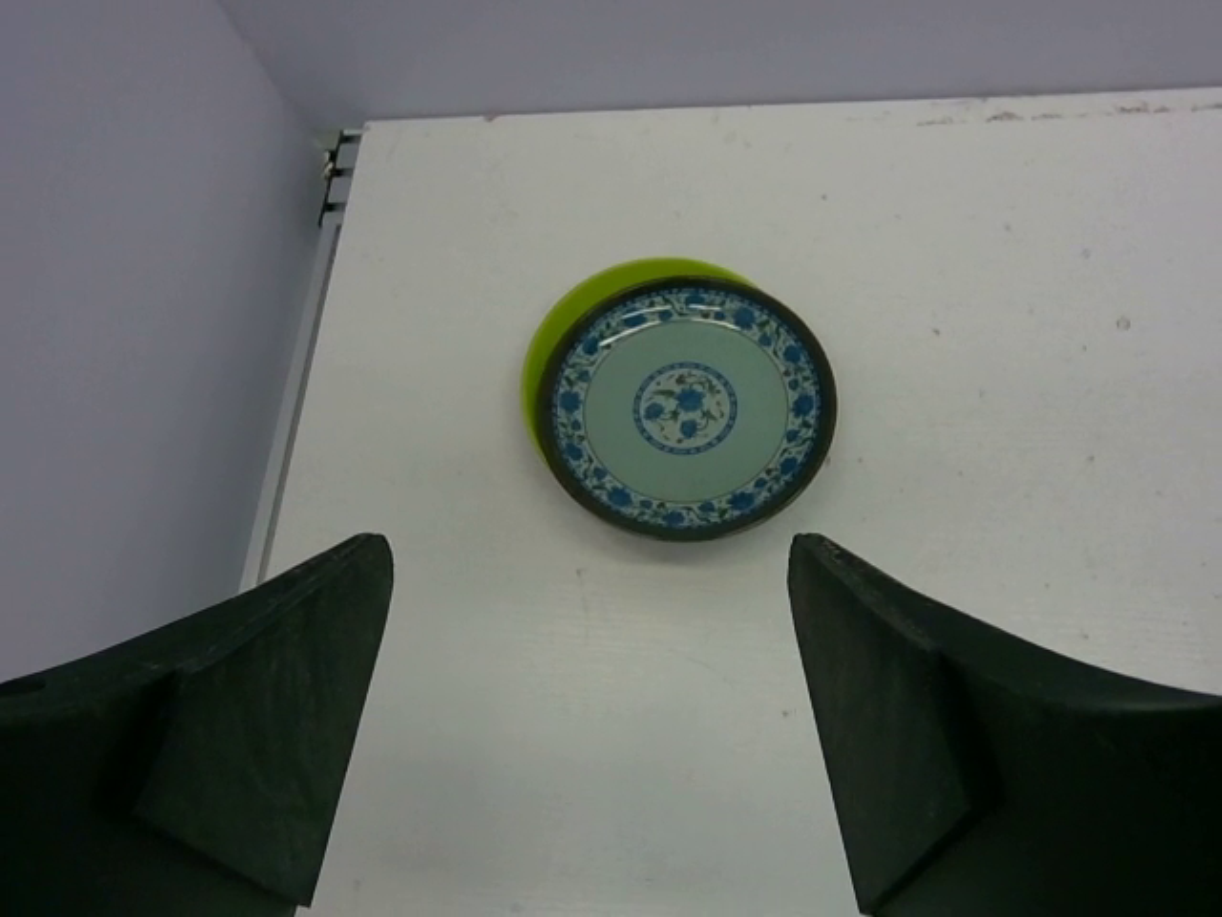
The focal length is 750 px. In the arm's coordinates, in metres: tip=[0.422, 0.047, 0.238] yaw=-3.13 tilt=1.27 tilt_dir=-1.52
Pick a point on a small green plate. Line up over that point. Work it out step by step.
Small green plate: at (625, 276)
Spot straight below the gripper: (665, 680)
Gap right in the picture ≈ -0.014 m
Gap up in the picture ≈ 0.217 m
Picture right, in the arm's axes = (cos(yaw), sin(yaw)) = (cos(-3.13), sin(-3.13)) = (-1.000, -0.012)
Picture up, in the arm's axes = (-sin(yaw), cos(yaw)) = (0.012, -1.000)
Move = gap right * picture right + gap up * picture up = -0.014 * (-1.000, -0.012) + 0.217 * (0.012, -1.000) = (0.017, -0.217) m
New position = tip + move = (0.422, 0.047) + (0.017, -0.217) = (0.439, -0.170) m
Length of the move = sqrt(0.017^2 + (-0.217)^2) = 0.218 m
Lined up before moving (within 0.02 m)? 0.218 >= 0.02, so no
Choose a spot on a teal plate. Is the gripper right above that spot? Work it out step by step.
Teal plate: at (684, 409)
Spot straight below the gripper: (665, 680)
Gap right in the picture ≈ 0.016 m
Gap up in the picture ≈ 0.132 m
Picture right, in the arm's axes = (cos(yaw), sin(yaw)) = (cos(-3.13), sin(-3.13)) = (-1.000, -0.012)
Picture up, in the arm's axes = (-sin(yaw), cos(yaw)) = (0.012, -1.000)
Move = gap right * picture right + gap up * picture up = 0.016 * (-1.000, -0.012) + 0.132 * (0.012, -1.000) = (-0.014, -0.132) m
New position = tip + move = (0.422, 0.047) + (-0.014, -0.132) = (0.408, -0.085) m
Length of the move = sqrt((-0.014)^2 + (-0.132)^2) = 0.133 m
Lined up (within 0.02 m)? 0.133 >= 0.02, so no
